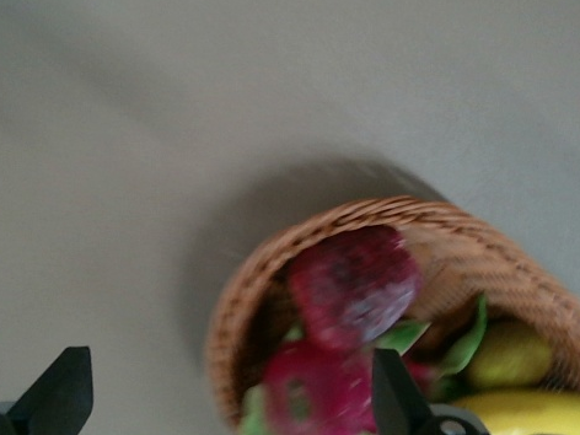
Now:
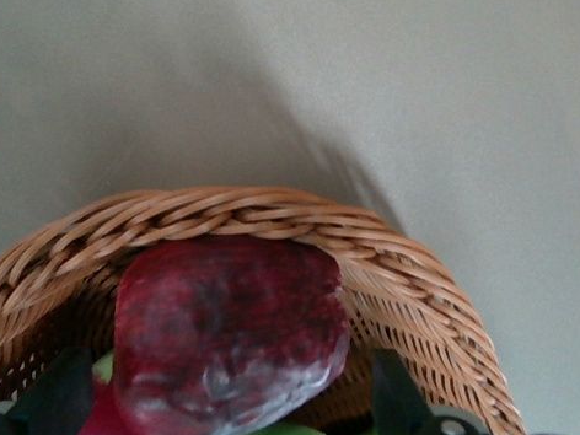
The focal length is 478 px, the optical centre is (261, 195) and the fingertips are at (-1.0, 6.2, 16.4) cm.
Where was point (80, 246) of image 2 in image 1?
[262, 268]
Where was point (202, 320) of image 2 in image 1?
[337, 279]
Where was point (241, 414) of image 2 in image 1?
[374, 320]
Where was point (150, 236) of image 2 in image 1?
[296, 250]
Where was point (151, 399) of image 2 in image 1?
[327, 326]
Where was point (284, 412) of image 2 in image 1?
[398, 314]
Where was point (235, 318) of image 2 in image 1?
[353, 273]
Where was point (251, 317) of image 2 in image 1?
[361, 269]
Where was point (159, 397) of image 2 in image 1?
[330, 324]
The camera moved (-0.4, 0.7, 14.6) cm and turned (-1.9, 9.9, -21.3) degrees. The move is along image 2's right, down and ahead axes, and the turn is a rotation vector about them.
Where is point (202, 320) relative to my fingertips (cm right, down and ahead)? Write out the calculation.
Same point in image 1: (337, 279)
Lens distortion: small
Without the rotation = (337, 279) rotated by (1.9, -9.9, 21.3) degrees = (223, 269)
Shift in y = 269 - 320 = -51 px
Pixels from centre = 269 - 195 = 74 px
Depth = (focal length * move down - pixels from centre * move ahead) / shift = (478 * 0.7 - 74 * 14.6) / (-51) = (334.6 - 1080.4) / (-51) = -745.8 / (-51) = 14.6 cm
Right of the camera = (x - centre x) * depth / focal length = (202 - 261) * 14.6 / 478 = -1.8 cm
Down from the camera = (y - centre y) * depth / focal length = (320 - 195) * 14.6 / 478 = 3.8 cm
Offset = (right, down, depth) - fingertips = (-1.8, 3.8, 14.6) - (-1.0, 6.2, 16.4) = (-0.8, -2.4, -1.8) cm
Is that point where the fingertips would close? no
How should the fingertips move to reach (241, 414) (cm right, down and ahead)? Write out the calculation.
Same point in image 1: (374, 320)
Lens distortion: small
Without the rotation = (374, 320) rotated by (1.9, -9.9, 21.3) degrees = (242, 318)
Shift in y = 318 - 414 = -96 px
Pixels from centre = 318 - 195 = 123 px
Depth = (focal length * move down - pixels from centre * move ahead) / shift = (478 * 0.7 - 123 * 14.6) / (-96) = (334.6 - 1795.8) / (-96) = -1461.2 / (-96) = 15.2 cm
Right of the camera = (x - centre x) * depth / focal length = (241 - 261) * 15.2 / 478 = -0.6 cm
Down from the camera = (y - centre y) * depth / focal length = (414 - 195) * 15.2 / 478 = 7.0 cm
Offset = (right, down, depth) - fingertips = (-0.6, 7.0, 15.2) - (-1.0, 6.2, 16.4) = (0.4, 0.8, -1.2) cm
Is that point where the fingertips would close? yes
